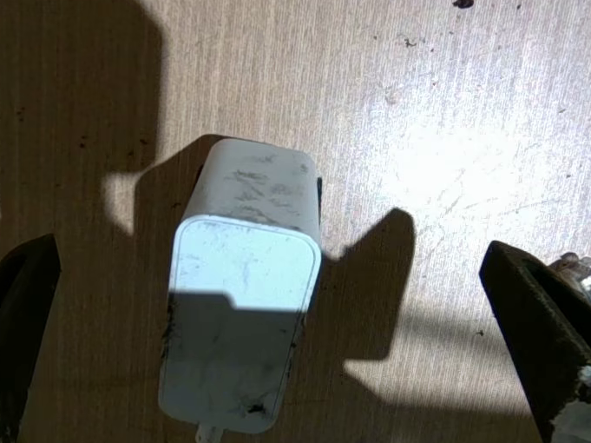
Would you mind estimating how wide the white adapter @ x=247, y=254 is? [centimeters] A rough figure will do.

3cm

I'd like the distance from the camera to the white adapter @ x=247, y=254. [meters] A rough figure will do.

0.10m

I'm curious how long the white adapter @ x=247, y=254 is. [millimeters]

67mm

